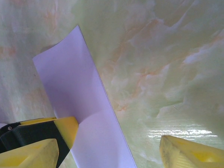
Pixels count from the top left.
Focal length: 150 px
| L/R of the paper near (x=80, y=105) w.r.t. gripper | left |
